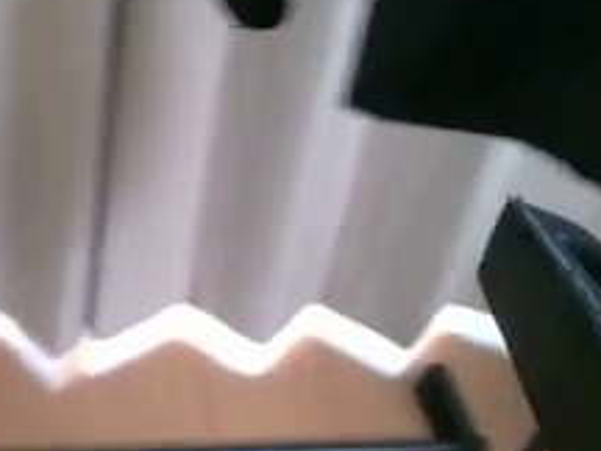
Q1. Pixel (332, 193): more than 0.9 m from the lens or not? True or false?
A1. true

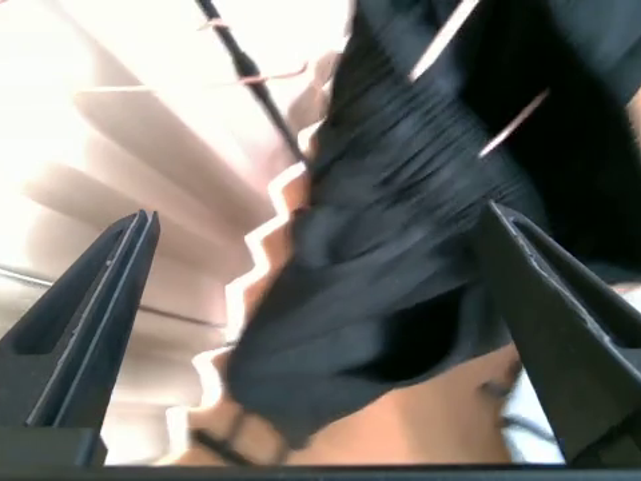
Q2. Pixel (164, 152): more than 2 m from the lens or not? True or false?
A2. false

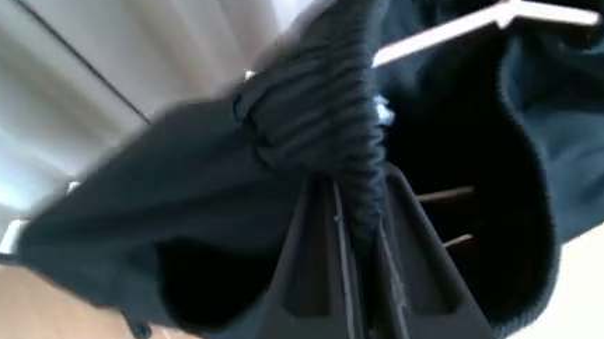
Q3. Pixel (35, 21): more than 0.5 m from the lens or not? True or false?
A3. true

